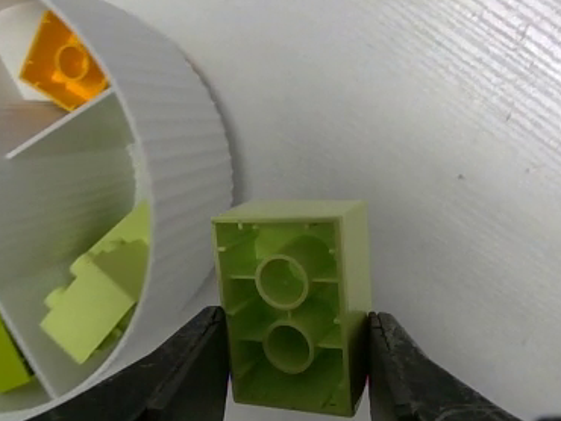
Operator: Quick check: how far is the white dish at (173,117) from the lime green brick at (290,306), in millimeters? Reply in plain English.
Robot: The Euclidean distance from the white dish at (173,117) to the lime green brick at (290,306) measures 90 millimeters.
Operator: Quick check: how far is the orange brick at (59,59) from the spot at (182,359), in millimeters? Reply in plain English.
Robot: The Euclidean distance from the orange brick at (59,59) to the spot at (182,359) measures 157 millimeters.
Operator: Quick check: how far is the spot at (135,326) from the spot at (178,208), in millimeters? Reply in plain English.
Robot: The Euclidean distance from the spot at (135,326) to the spot at (178,208) measures 39 millimeters.
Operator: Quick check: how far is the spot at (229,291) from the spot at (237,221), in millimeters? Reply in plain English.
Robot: The Euclidean distance from the spot at (229,291) to the spot at (237,221) measures 17 millimeters.
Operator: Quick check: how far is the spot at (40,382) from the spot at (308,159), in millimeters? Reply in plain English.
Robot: The Euclidean distance from the spot at (40,382) to the spot at (308,159) measures 135 millimeters.
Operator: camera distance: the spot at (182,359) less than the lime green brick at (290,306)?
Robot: Yes.
